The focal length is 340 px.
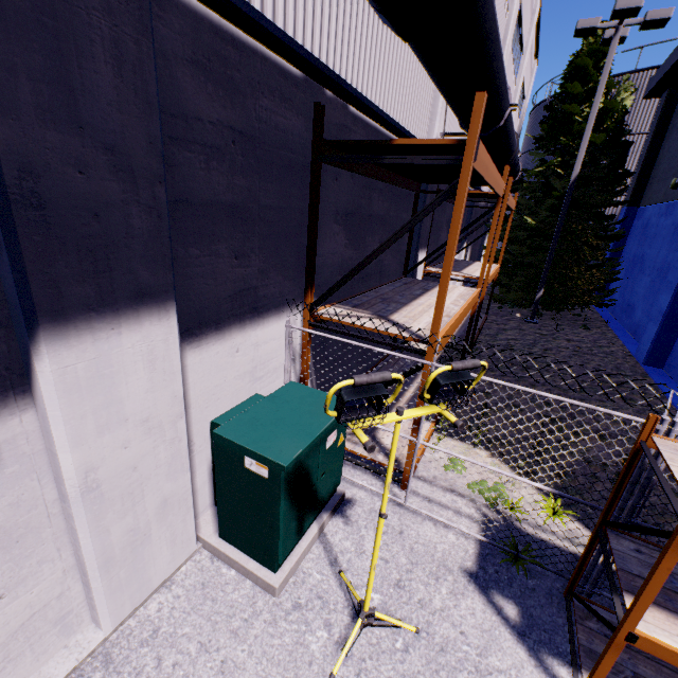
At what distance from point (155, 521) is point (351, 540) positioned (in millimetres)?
2183

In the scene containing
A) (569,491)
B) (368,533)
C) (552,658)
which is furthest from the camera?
(569,491)

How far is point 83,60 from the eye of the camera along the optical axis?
1868mm

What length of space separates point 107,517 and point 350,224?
480 centimetres

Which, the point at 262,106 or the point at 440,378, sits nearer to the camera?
the point at 440,378

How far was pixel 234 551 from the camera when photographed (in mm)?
3631

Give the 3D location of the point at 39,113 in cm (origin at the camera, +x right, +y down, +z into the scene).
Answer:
(-156, -117, 176)

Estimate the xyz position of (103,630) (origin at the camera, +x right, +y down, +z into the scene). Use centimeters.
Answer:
(-205, 254, 295)

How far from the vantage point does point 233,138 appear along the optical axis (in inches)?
123

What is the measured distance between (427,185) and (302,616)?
8.38 meters

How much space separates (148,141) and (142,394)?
1833 mm

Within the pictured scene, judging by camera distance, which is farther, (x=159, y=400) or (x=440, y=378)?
(x=159, y=400)

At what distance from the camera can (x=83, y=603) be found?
2.90 meters

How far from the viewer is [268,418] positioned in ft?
11.6

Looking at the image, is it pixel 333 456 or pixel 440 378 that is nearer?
pixel 440 378

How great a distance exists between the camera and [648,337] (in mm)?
10414

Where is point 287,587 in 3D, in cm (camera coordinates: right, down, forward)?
(-53, 256, 349)

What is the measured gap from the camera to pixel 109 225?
218 centimetres

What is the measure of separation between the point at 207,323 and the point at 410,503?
11.3 feet

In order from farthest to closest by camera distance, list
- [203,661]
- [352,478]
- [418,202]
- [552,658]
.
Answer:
[418,202] → [352,478] → [552,658] → [203,661]

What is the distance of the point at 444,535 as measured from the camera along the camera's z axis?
4.22 metres

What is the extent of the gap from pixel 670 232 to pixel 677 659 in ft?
49.8

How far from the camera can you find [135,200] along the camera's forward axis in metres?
2.29
